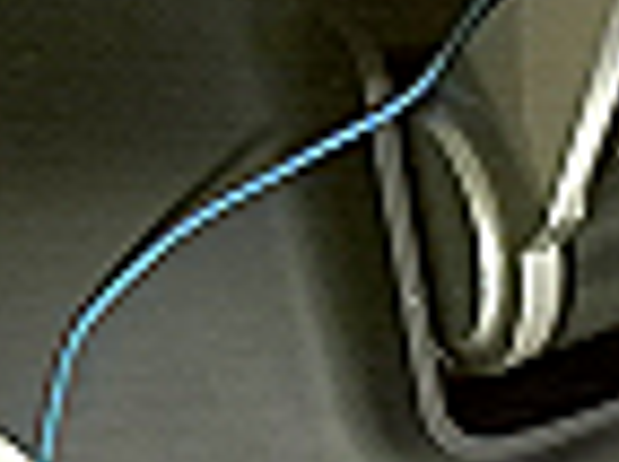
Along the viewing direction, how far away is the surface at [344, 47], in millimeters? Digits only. 345
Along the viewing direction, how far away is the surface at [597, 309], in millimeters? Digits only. 296
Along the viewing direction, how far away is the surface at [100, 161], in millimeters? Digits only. 328
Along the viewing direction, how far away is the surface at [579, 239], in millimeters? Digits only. 279
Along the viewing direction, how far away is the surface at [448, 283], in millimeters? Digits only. 308
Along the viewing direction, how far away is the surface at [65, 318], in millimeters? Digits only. 325
